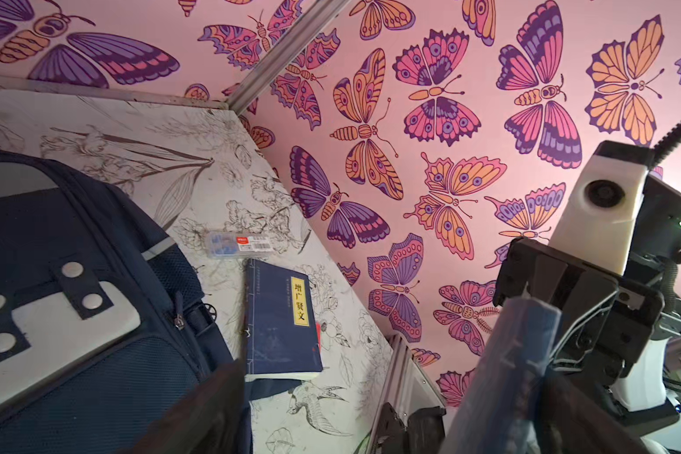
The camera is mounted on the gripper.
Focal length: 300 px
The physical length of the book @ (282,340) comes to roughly 19 centimeters.
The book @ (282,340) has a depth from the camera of 49 centimeters.
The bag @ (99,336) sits 28 centimeters from the camera.
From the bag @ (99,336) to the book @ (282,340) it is 25 centimeters.
